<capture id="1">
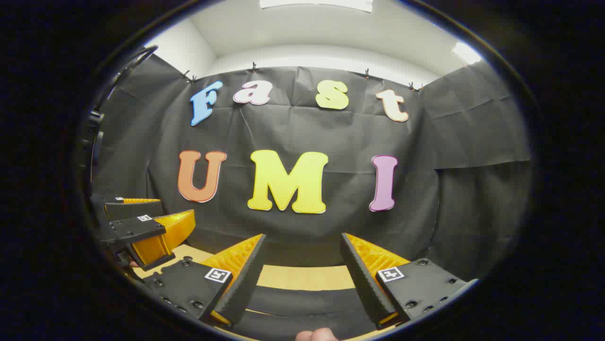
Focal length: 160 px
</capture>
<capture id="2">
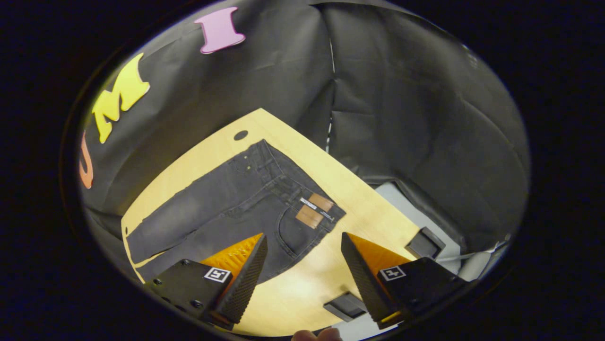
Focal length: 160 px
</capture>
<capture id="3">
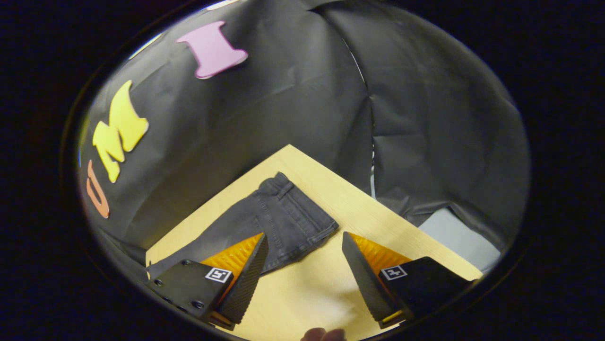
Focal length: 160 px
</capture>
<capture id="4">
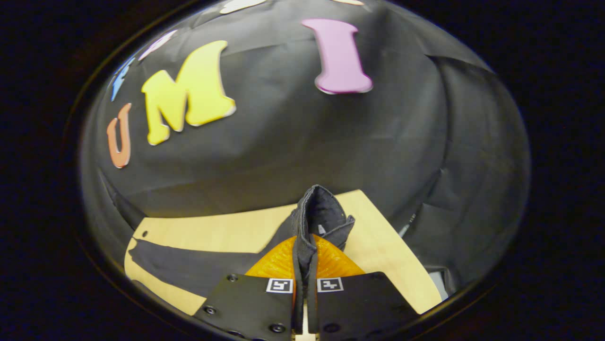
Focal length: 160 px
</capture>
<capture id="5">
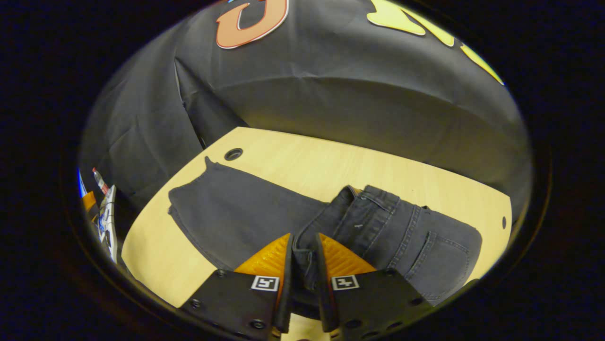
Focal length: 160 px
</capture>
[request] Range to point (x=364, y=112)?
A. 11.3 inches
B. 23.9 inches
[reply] A
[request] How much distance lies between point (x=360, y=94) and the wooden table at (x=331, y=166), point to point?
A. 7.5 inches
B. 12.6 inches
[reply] A
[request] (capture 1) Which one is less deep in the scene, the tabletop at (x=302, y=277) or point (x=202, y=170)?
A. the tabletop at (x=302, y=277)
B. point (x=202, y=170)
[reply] A
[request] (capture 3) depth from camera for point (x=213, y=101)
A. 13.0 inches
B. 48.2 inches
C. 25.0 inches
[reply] A
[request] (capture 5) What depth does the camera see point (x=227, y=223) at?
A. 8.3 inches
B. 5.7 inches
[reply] A
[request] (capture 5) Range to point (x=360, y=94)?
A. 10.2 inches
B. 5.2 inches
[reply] A
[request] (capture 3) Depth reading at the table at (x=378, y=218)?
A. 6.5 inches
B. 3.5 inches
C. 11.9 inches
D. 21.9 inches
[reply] A
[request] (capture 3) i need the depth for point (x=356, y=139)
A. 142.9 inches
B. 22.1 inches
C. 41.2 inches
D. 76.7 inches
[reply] B
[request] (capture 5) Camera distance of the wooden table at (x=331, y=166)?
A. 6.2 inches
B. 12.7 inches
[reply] B
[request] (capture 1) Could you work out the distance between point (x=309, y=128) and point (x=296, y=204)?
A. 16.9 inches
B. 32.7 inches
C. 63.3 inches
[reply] A
